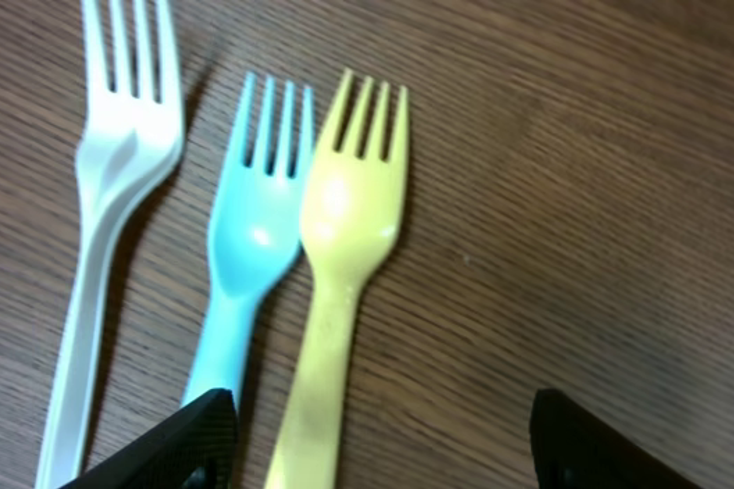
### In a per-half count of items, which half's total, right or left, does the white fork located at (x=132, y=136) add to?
left

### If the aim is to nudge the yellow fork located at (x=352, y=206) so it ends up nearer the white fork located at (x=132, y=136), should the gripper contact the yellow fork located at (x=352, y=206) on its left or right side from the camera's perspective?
right

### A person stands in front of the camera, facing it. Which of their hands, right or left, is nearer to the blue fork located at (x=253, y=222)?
right

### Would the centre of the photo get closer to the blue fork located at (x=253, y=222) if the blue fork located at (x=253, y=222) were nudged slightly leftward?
no

